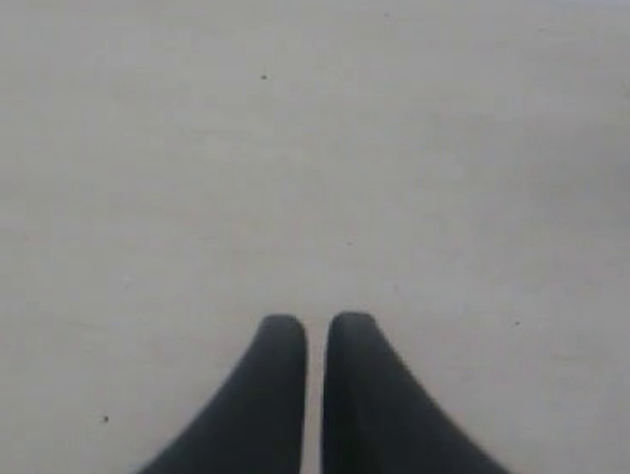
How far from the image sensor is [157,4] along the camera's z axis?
0.596 meters

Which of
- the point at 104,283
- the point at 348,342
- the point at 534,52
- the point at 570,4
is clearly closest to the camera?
the point at 348,342

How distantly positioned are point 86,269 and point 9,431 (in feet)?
0.286

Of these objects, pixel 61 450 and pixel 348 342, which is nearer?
pixel 348 342

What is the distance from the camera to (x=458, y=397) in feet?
1.119

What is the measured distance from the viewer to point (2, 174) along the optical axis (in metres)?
0.421

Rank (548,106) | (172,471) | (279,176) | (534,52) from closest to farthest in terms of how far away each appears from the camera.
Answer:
(172,471), (279,176), (548,106), (534,52)

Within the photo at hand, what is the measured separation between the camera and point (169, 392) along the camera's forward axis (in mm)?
327

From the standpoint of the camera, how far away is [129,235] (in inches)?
15.57

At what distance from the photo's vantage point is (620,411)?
34.6cm

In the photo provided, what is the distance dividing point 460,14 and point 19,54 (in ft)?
1.068

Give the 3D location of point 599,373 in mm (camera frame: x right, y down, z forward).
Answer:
(120, 57, 361)

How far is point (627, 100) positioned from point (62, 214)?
372mm

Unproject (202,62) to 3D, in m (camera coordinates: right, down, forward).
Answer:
(-0.072, -0.111, 0.534)

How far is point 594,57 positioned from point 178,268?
14.82 inches

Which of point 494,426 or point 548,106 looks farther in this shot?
point 548,106

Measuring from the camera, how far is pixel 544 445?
327mm

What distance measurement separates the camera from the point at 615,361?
1.205 ft

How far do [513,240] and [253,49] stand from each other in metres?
0.231

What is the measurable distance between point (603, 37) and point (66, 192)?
43.0cm

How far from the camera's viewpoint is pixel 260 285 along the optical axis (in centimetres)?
37.8

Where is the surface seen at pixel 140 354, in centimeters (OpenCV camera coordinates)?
(-6.9, 4.6, 34.0)

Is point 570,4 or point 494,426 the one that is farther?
point 570,4
